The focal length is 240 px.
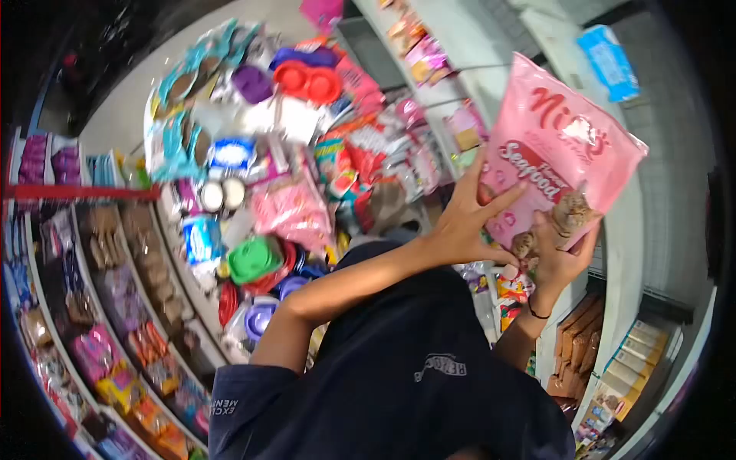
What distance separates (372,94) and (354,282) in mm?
855

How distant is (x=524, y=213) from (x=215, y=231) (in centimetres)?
93.0

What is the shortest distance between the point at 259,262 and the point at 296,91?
672 millimetres

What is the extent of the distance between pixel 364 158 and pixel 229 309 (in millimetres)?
915

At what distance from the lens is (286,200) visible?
2.724ft

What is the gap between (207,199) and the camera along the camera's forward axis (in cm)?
79.4

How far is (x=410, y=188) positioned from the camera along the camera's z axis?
1224 mm

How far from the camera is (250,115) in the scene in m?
0.71

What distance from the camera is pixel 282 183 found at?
85.1cm

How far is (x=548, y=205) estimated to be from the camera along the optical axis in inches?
8.43

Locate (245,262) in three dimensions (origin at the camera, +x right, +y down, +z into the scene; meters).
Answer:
(-0.398, 0.121, 0.721)

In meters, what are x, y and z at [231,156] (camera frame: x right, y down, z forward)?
(-0.440, -0.231, 0.673)

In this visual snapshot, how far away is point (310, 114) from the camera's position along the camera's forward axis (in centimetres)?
87.1

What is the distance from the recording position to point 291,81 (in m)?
0.78

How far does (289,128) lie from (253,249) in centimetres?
49.4

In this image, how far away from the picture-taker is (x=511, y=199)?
244mm

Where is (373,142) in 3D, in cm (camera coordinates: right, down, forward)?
(4.7, -38.4, 103.2)
